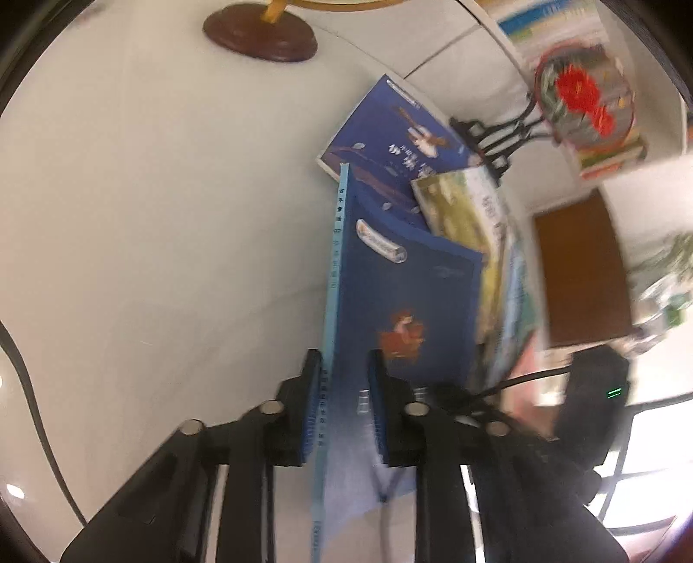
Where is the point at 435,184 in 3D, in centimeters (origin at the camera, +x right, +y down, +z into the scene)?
(8.8, -9.9, 22.9)

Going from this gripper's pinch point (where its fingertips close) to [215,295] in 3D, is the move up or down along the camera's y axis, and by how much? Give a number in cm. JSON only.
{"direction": "up", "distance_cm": 3.1}

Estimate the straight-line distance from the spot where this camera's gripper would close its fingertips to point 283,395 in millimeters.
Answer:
48

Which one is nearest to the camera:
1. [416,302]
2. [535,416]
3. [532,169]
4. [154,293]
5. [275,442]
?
[275,442]

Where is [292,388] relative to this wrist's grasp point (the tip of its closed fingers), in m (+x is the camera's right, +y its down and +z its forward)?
(-0.019, 0.002, -0.039)

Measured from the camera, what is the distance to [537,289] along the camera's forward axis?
467 millimetres

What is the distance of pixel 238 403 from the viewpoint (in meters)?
0.13

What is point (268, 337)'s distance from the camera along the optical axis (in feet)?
0.49

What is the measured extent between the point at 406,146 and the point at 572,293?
1.793 feet

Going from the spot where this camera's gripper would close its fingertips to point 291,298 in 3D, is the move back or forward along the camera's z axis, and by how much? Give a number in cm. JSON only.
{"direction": "forward", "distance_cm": 3.1}

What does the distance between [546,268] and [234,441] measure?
0.73 m

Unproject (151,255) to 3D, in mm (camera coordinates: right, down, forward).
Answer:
(-104, -18, 116)

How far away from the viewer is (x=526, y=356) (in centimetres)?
31.3

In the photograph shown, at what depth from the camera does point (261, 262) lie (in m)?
0.15

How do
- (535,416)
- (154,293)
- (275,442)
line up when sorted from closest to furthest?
(275,442)
(154,293)
(535,416)

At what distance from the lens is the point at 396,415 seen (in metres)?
0.08

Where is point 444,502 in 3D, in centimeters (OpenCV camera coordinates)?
(2.2, 4.7, 4.1)

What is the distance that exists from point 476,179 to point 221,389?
361mm

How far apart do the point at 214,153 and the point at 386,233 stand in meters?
0.13

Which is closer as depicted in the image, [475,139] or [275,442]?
[275,442]

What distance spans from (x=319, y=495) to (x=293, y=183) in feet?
0.64

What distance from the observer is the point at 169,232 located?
12.4cm

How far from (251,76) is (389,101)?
15.6cm

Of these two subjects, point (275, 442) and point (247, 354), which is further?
point (247, 354)

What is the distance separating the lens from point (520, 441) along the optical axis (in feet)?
0.19

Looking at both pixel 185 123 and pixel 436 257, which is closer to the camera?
pixel 185 123

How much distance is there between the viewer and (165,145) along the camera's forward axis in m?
0.13
